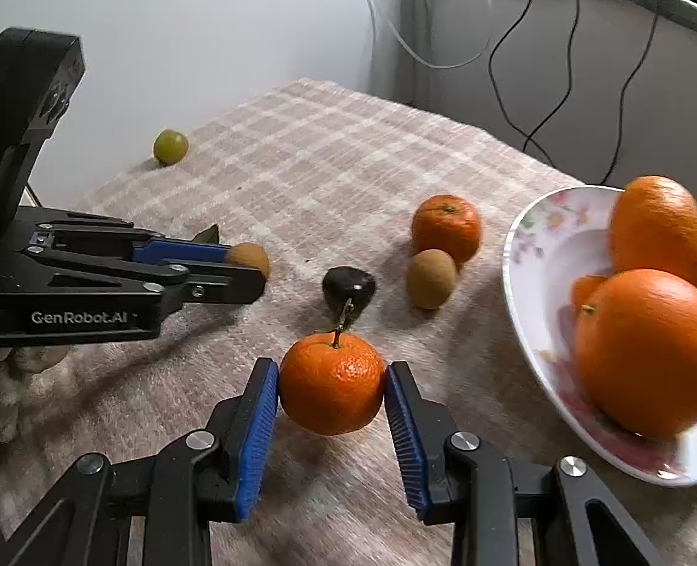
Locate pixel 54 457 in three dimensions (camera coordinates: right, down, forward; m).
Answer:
(-0.148, 0.091, 0.129)

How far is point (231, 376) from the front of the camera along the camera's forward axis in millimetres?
164

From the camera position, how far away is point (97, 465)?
0.06m

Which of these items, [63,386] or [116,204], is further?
[116,204]

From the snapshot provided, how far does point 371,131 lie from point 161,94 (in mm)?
230

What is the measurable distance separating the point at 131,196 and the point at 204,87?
0.567 feet

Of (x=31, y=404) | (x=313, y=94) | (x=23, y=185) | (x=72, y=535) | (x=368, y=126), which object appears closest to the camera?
(x=72, y=535)

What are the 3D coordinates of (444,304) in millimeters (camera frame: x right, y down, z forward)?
(49, 11, 187)

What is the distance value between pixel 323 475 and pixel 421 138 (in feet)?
0.87

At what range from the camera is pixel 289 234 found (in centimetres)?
22.9

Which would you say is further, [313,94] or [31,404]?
[313,94]

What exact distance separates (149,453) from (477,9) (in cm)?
63.5

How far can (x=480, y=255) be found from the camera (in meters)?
0.21

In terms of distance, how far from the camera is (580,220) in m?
0.19

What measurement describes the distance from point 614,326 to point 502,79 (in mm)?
503

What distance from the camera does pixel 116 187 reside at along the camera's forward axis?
0.29m

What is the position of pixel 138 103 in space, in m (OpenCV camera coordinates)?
(-0.217, -0.189, 0.311)

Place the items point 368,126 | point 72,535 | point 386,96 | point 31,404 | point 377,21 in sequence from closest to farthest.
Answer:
point 72,535 → point 31,404 → point 368,126 → point 377,21 → point 386,96

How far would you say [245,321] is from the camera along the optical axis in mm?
186

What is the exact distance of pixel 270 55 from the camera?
393 mm

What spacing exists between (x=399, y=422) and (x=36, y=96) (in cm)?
14.5

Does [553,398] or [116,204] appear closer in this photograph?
[553,398]

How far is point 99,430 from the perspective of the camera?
0.14 meters
